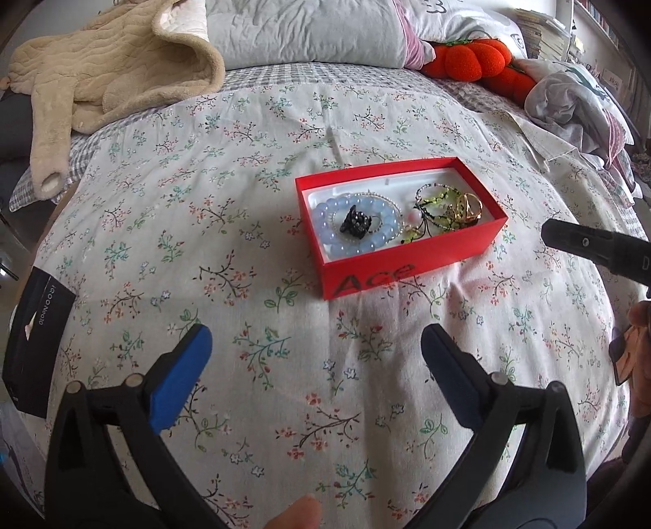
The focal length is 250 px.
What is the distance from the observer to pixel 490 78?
0.50 metres

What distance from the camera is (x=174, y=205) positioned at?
27.2 cm

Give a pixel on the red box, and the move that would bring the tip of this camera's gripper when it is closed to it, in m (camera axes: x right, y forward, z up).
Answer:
(411, 268), offset (0.081, 0.068, 0.025)

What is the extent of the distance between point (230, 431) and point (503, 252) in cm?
31.5

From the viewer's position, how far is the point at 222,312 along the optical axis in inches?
7.87

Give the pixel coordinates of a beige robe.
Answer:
(101,73)

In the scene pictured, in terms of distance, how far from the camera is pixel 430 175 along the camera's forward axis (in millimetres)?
228

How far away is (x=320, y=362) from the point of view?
0.592ft

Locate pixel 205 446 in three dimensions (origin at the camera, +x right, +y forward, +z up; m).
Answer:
(-0.082, 0.134, -0.142)

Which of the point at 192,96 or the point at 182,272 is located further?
the point at 192,96

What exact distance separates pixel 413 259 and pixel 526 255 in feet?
0.60

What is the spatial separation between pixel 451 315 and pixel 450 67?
782mm

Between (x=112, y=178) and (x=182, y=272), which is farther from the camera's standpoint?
(x=112, y=178)

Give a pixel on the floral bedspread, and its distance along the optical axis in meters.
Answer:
(284,134), 0.374 meters

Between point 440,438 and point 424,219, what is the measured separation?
7.05 inches

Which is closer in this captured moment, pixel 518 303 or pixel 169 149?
pixel 518 303

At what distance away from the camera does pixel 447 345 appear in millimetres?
86

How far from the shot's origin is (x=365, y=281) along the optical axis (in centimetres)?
19.5

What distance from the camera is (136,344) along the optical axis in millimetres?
177

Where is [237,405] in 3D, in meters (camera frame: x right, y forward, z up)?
(-0.058, 0.158, -0.112)
